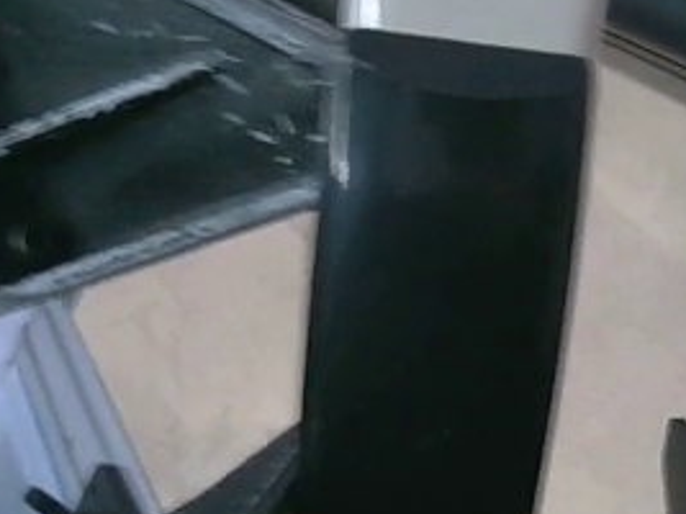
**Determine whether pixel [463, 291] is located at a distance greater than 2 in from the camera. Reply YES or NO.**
YES.

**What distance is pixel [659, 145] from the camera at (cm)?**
Roughly 31.5 cm.

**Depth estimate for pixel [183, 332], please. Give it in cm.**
Roughly 55.0 cm.

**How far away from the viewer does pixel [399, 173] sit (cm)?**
Roughly 10.9 cm.

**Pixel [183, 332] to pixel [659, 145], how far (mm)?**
Roughly 307 mm.

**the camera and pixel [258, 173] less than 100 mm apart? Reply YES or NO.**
NO.

